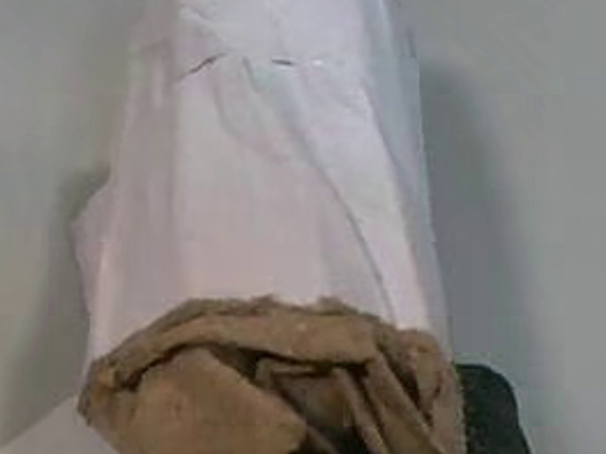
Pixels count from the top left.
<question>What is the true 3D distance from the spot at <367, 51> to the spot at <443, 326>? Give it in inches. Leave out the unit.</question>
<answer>1.8</answer>
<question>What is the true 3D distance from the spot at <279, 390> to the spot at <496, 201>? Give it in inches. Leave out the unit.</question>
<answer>3.4</answer>
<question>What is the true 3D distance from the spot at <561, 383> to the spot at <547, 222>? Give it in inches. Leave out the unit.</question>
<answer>1.1</answer>
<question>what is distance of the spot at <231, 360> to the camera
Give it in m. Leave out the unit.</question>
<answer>0.068</answer>
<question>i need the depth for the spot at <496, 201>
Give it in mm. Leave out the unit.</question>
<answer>144</answer>
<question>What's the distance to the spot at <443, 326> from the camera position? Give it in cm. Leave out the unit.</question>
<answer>8.1</answer>
